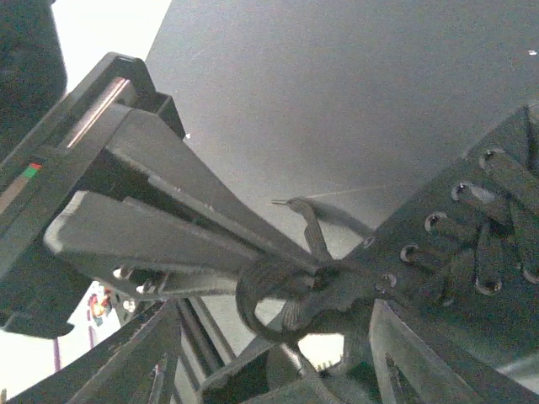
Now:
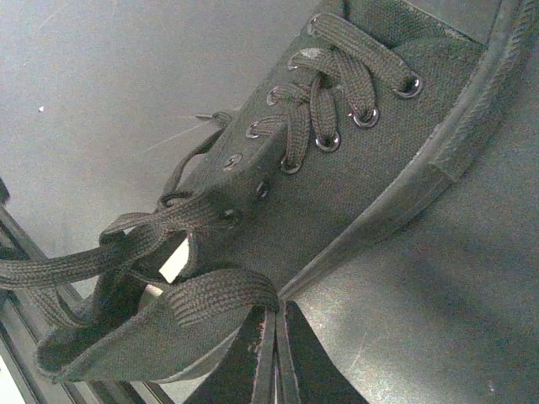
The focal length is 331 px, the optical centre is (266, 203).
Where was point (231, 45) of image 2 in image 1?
[377, 120]
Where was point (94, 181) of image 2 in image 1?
hidden
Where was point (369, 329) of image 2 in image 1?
out of view
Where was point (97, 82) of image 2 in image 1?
[239, 123]
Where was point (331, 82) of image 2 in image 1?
[502, 231]
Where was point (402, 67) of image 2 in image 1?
out of view
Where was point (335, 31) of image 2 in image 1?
[515, 182]
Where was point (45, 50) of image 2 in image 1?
[194, 81]
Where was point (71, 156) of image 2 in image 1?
hidden
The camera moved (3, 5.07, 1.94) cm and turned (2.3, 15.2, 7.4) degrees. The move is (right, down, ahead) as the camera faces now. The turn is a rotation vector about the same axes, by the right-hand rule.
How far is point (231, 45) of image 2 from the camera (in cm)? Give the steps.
Same point in image 1: (377, 120)
Lens distortion: small
Without the rotation = (377, 120) rotated by (-2.3, -15.2, -7.4) degrees = (275, 130)
Shift in y = 130 - 45 = 85 px
Pixels from centre = 130 - 203 = -73 px
Depth = (focal length * move down - pixels from centre * move ahead) / shift = (331 * 5.07 - (-73) * 1.94) / 85 = (1678.17 - (-141.62)) / 85 = 1819.79 / 85 = 21.4 cm
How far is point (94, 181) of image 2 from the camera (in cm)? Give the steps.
Same point in image 1: hidden, so can't triangulate
Depth by eye ≈ 26.4 cm
